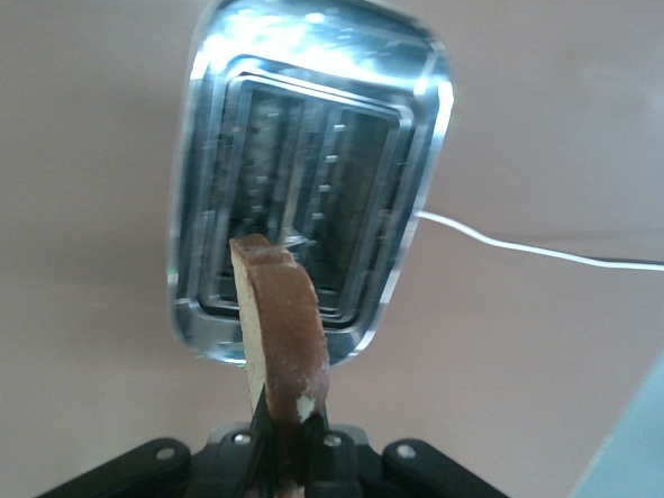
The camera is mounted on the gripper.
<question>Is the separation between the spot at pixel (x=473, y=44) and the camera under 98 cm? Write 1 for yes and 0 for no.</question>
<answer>1</answer>
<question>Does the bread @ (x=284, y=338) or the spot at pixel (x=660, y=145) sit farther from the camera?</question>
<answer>Farther: the spot at pixel (x=660, y=145)</answer>
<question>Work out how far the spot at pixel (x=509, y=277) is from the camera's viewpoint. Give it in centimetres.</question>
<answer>Depth: 54.1 cm.</answer>
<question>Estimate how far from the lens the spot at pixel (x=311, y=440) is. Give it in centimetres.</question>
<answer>It's about 11.8 cm away.</answer>
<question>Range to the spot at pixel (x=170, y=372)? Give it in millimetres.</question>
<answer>Roughly 522 mm.</answer>
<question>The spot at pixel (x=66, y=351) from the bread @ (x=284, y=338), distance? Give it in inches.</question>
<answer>About 18.3 in apart.</answer>
